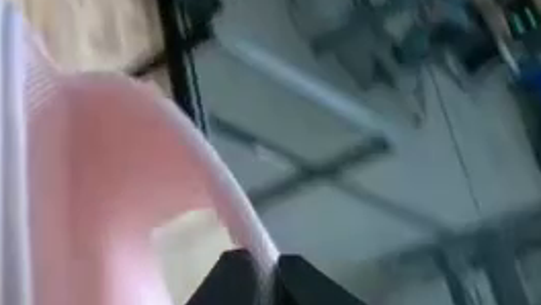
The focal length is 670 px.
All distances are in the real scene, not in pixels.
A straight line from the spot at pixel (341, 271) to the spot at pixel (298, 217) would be 0.3 meters long.
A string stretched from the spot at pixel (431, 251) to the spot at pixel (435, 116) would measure 1.8 meters.
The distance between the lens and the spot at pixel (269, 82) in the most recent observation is 2.8 meters.
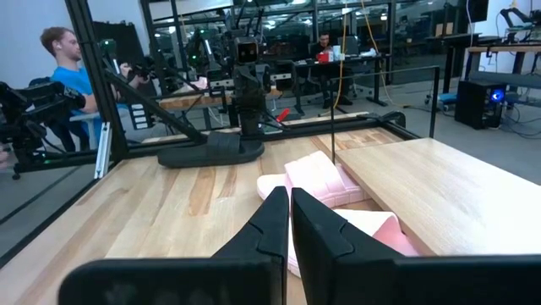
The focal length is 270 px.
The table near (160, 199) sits 0.5 meters from the camera.
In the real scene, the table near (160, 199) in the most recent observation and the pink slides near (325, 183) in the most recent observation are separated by 0.3 meters, point to point.
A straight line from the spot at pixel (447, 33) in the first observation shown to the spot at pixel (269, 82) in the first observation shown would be 1.4 meters long.
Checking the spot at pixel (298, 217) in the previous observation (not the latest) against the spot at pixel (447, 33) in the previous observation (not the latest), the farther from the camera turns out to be the spot at pixel (447, 33) in the previous observation (not the latest).
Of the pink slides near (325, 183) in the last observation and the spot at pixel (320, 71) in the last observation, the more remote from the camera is the spot at pixel (320, 71) in the last observation.
